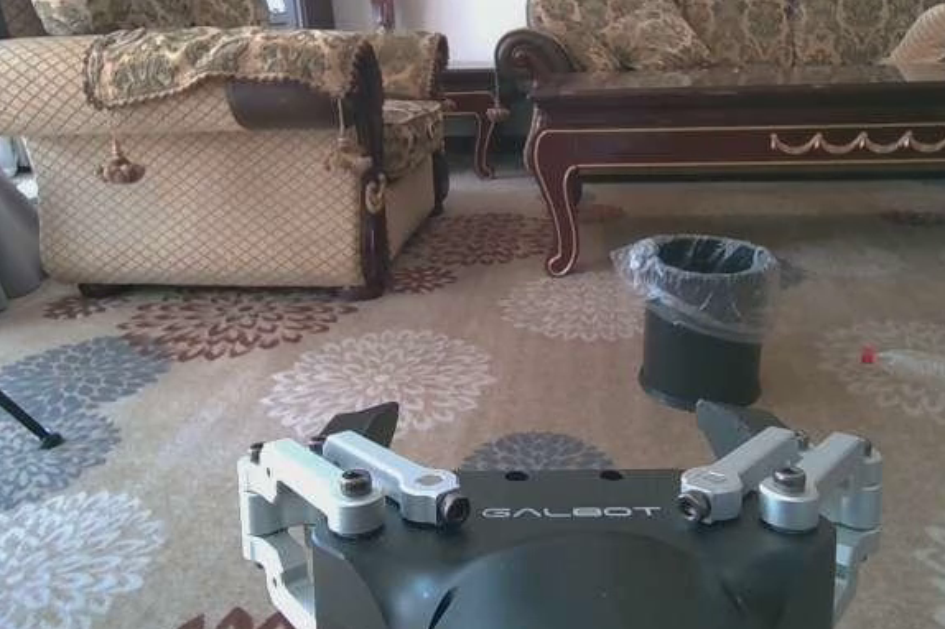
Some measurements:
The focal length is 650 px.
> How about the plastic liner at (713,285), does it exceed 20 centimeters across?
Yes.
> Estimate how far from the lens the plastic liner at (713,285) is. Answer in a sentence.
The plastic liner at (713,285) is at a depth of 108.2 centimeters.
